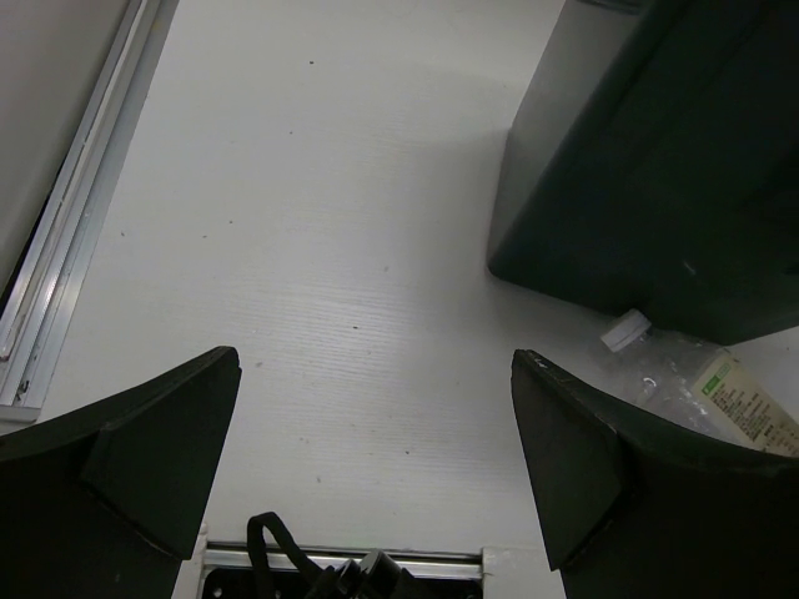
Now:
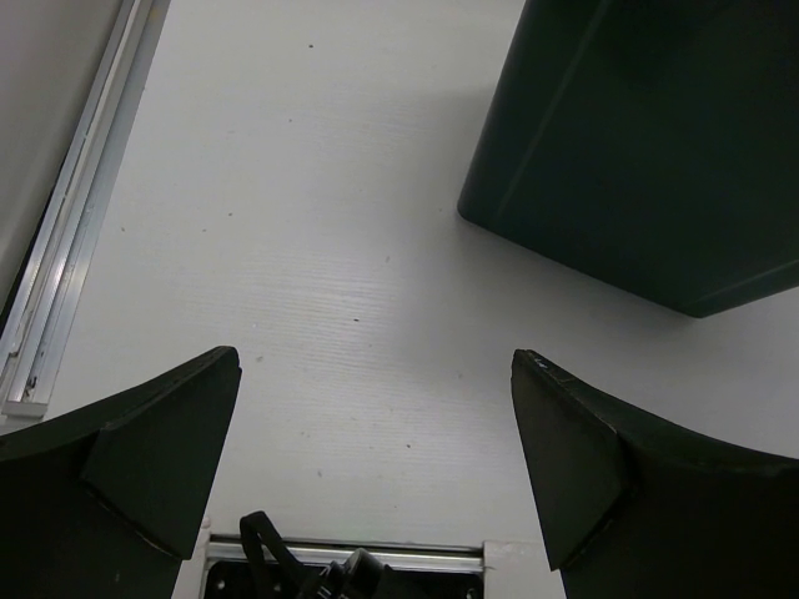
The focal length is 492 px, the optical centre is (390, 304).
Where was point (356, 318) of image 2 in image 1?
[355, 326]
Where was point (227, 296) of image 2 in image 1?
[227, 302]
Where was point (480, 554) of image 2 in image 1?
[478, 561]
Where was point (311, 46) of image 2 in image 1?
[312, 63]
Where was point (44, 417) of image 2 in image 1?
[37, 420]
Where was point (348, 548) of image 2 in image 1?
[346, 556]
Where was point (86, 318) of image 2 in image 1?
[83, 322]
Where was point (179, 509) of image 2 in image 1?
on the gripper
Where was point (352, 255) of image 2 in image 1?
[351, 263]
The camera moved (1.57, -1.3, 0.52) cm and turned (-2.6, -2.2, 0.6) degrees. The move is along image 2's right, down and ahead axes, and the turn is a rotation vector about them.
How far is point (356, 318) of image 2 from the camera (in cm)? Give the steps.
Match in image 1: (355, 326)
Lens distortion: small
With the camera's turn undone = (355, 326) rotated by (2.6, 2.2, -0.6) degrees = (374, 304)
Shift in x = 374 − 356 = 18 px
Pixels from centre = 374 − 390 = -16 px
Depth = (focal length × move right − pixels from centre × move ahead) ÷ shift = (492 × 1.57 − (-16) × 0.52) ÷ 18 = (772.44 − (-8.32)) ÷ 18 = 780.76 ÷ 18 = 43.4 cm
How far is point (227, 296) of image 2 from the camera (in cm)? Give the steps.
Match in image 1: (227, 302)
Lens distortion: small
With the camera's turn undone = (227, 302) rotated by (2.6, 2.2, -0.6) degrees = (247, 281)
Shift in x = 247 − 227 = 20 px
Pixels from centre = 247 − 390 = -143 px
Depth = (focal length × move right − pixels from centre × move ahead) ÷ shift = (492 × 1.57 − (-143) × 0.52) ÷ 20 = (772.44 − (-74.36)) ÷ 20 = 846.8 ÷ 20 = 42.3 cm
